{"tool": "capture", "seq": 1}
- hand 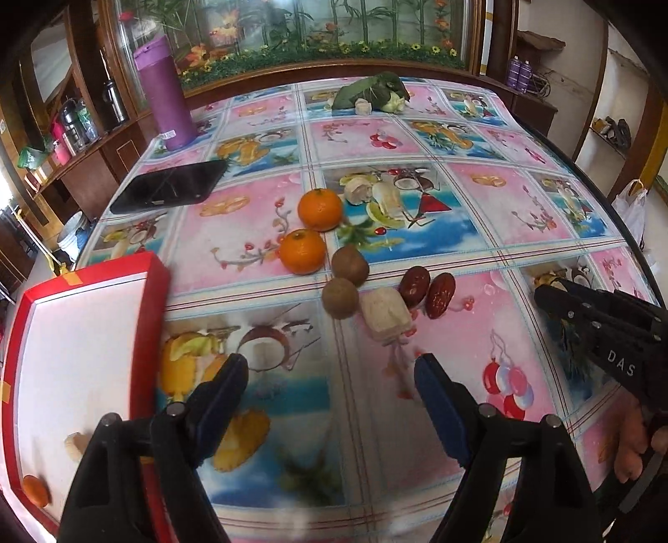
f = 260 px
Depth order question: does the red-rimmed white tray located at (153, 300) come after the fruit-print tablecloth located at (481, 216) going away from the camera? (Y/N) N.
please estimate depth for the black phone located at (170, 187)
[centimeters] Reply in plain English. The depth at the black phone located at (170, 187) is 24.4 cm.
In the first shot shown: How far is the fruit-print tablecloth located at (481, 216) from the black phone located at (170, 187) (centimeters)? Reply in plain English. The direct distance between the fruit-print tablecloth located at (481, 216) and the black phone located at (170, 187) works out to 33.5 cm.
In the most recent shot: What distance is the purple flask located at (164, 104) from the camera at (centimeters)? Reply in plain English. The purple flask located at (164, 104) has a depth from the camera of 26.9 cm.
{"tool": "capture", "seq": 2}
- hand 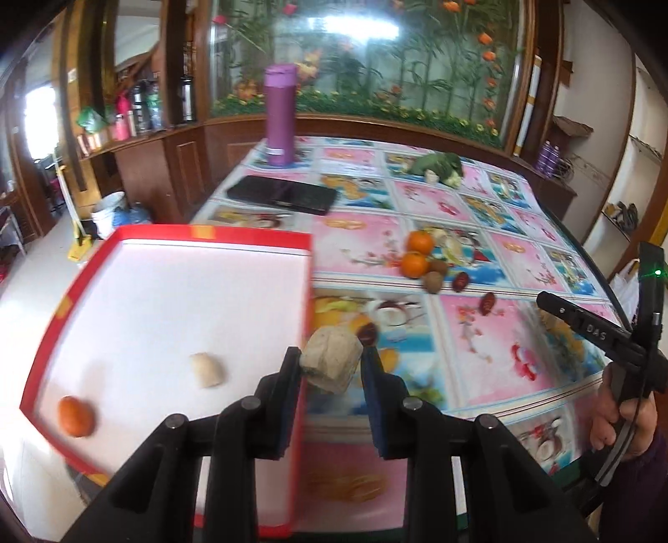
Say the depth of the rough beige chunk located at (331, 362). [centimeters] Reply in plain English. By my estimate, the rough beige chunk located at (331, 362) is 10.7 cm from the camera.
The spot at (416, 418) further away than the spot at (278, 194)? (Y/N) N.
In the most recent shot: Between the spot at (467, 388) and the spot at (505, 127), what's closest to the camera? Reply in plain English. Depth-wise, of the spot at (467, 388) and the spot at (505, 127), the nearer is the spot at (467, 388).
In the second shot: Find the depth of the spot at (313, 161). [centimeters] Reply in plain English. The z-distance from the camera to the spot at (313, 161) is 51.1 cm.
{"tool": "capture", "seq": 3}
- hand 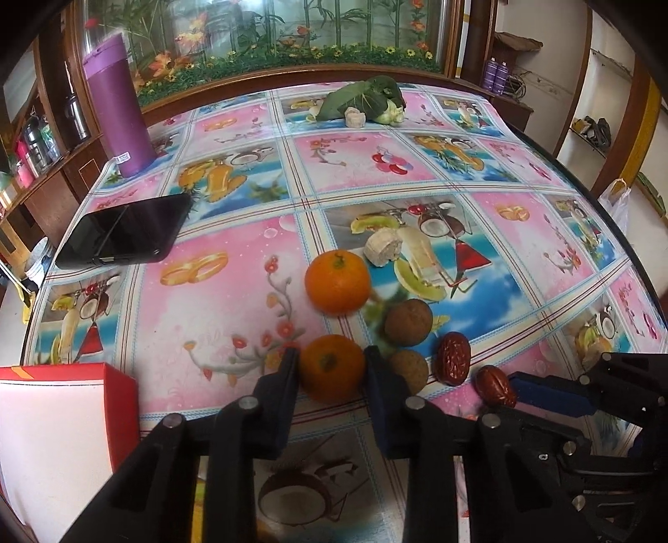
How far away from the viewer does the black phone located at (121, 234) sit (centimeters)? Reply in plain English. Measured from the camera, the black phone located at (121, 234) is 16.9 cm away.
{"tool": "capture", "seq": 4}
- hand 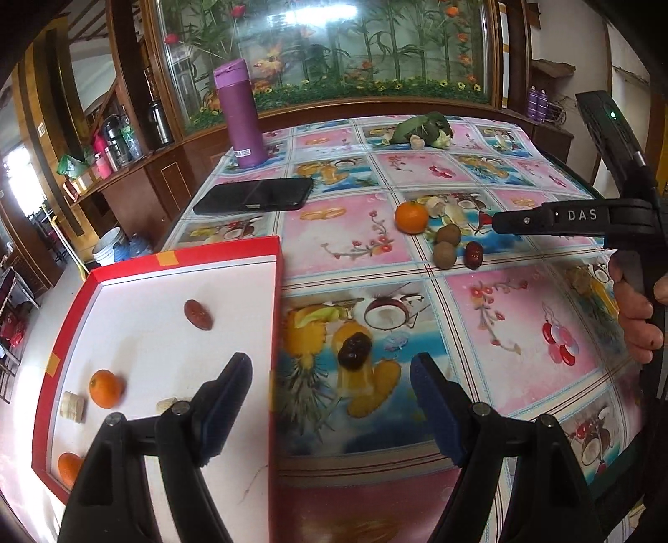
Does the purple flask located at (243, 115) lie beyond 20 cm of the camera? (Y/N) Y.
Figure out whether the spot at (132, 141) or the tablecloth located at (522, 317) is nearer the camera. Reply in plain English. In this photo, of the tablecloth located at (522, 317) and the spot at (132, 141), the one closer to the camera is the tablecloth located at (522, 317).
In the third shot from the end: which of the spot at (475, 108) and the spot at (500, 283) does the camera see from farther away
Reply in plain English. Seen from the camera, of the spot at (475, 108) and the spot at (500, 283) the further one is the spot at (475, 108).
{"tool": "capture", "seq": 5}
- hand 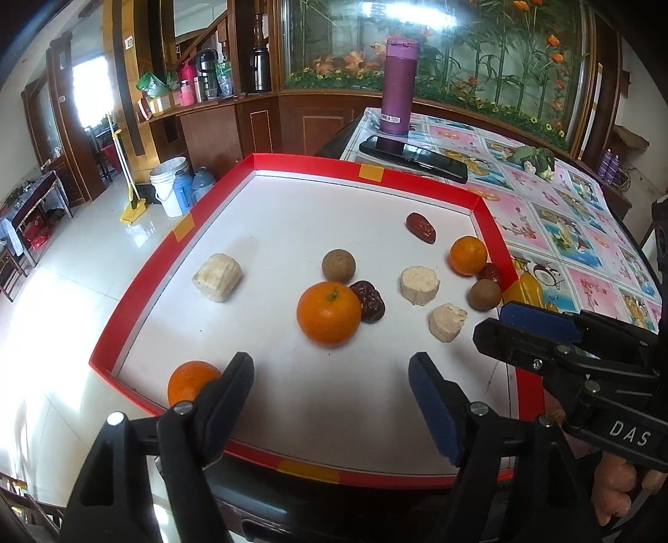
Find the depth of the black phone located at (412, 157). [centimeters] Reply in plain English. In camera coordinates, the black phone located at (412, 157) has a depth of 33.1 cm.
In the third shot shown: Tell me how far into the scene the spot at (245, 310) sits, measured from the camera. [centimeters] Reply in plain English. The depth at the spot at (245, 310) is 14.4 cm.
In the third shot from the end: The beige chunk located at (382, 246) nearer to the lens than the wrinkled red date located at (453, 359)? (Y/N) N.
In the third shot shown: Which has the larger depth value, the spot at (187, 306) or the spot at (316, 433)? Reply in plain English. When the spot at (187, 306) and the spot at (316, 433) are compared by camera distance, the farther is the spot at (187, 306).
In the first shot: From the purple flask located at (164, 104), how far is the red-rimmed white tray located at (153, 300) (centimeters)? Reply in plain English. The estimated distance from the red-rimmed white tray located at (153, 300) to the purple flask located at (164, 104) is 35.7 cm.
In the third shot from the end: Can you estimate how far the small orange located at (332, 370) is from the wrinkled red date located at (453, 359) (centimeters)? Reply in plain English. The distance from the wrinkled red date located at (453, 359) to the small orange located at (332, 370) is 6.2 cm.
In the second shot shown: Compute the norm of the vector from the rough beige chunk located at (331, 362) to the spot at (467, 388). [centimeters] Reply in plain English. Measured in 3D, the distance from the rough beige chunk located at (331, 362) to the spot at (467, 388) is 15.0 cm.
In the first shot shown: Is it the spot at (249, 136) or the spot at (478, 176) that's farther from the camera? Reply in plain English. Between the spot at (478, 176) and the spot at (249, 136), the one that lies farther from the camera is the spot at (249, 136).
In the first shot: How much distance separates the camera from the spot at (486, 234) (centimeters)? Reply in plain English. From the lens, the spot at (486, 234) is about 19.2 cm away.
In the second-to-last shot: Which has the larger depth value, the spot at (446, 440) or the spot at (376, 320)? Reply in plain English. Between the spot at (446, 440) and the spot at (376, 320), the more distant from the lens is the spot at (376, 320).
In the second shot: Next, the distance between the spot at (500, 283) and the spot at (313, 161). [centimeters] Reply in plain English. Straight-line distance, the spot at (500, 283) to the spot at (313, 161): 43.8 cm.
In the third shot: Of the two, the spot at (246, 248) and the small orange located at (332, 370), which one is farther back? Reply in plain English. When the spot at (246, 248) and the small orange located at (332, 370) are compared by camera distance, the farther is the spot at (246, 248).
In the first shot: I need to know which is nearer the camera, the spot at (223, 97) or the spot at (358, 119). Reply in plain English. Of the spot at (223, 97) and the spot at (358, 119), the shallower in depth is the spot at (358, 119).
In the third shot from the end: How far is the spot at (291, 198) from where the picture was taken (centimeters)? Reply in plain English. The camera sees the spot at (291, 198) at a depth of 20.0 cm.
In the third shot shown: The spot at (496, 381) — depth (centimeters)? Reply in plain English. The camera sees the spot at (496, 381) at a depth of 10.6 cm.
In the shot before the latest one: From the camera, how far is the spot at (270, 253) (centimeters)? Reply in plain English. The spot at (270, 253) has a depth from the camera of 23.0 cm.
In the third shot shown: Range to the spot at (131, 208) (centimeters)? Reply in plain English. Seen from the camera, the spot at (131, 208) lies at a depth of 18.8 cm.
